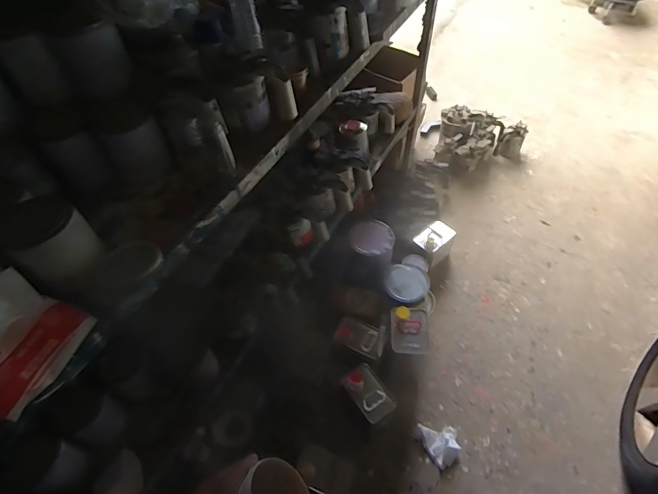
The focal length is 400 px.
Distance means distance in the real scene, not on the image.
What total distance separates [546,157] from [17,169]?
2.248m

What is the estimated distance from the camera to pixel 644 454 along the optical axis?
1154 mm

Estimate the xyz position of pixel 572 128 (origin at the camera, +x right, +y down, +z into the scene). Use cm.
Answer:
(130.9, -63.7, 217.0)

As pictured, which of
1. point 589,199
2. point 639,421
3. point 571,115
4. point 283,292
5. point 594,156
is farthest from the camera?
point 571,115

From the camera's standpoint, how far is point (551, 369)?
4.910 ft

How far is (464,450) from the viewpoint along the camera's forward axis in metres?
1.334

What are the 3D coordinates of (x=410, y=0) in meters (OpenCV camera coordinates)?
(0.227, -0.689, 1.117)

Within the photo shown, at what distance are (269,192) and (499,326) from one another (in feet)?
3.539

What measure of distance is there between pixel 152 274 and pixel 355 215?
128.8 centimetres

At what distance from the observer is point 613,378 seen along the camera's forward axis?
4.562ft

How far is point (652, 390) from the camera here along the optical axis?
4.256 feet

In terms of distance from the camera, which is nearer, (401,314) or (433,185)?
(401,314)

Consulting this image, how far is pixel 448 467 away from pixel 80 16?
151.9cm

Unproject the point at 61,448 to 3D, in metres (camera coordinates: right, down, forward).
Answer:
(-0.547, 0.412, 0.803)

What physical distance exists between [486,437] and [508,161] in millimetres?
1384

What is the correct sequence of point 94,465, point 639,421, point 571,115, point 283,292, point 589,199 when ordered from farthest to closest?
point 571,115, point 589,199, point 639,421, point 283,292, point 94,465

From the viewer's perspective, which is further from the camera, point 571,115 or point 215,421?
point 571,115

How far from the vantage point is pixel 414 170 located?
2.009 meters

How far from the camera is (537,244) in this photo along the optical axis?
1.763 metres

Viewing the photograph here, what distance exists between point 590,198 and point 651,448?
1015mm

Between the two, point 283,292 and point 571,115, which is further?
point 571,115

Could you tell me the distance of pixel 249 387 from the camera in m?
1.352

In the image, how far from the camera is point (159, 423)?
94.3 centimetres
